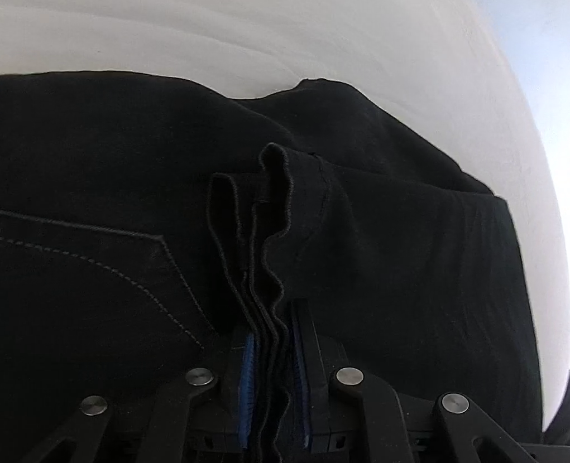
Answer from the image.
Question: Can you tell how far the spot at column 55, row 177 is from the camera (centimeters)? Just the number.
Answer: 11.4

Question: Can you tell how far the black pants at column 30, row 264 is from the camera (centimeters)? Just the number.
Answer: 10.5

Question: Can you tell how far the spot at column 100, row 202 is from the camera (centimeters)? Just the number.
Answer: 12.1

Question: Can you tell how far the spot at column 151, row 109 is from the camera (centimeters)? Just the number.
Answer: 13.7

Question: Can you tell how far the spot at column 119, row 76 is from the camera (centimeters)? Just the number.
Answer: 13.4

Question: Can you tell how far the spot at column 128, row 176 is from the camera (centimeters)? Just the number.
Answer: 12.8

